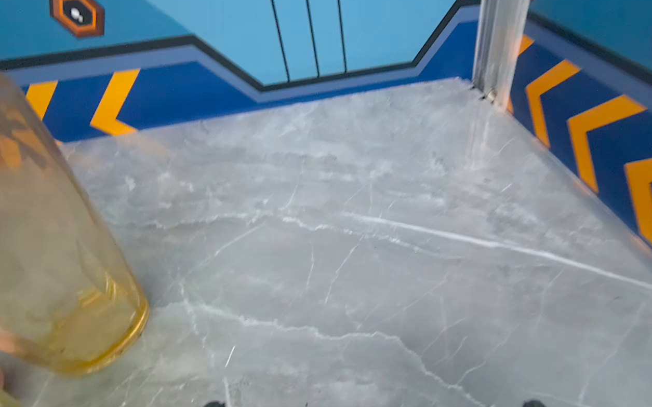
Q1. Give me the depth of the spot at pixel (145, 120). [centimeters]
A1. 46.7 cm

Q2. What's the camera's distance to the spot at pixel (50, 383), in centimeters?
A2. 22.6 cm

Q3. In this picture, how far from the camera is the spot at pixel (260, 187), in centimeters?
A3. 33.3 cm

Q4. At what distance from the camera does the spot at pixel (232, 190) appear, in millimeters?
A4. 335 mm

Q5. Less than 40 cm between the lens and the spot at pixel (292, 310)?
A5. Yep

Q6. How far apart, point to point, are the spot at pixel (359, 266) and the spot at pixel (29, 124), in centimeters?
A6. 18.3 cm

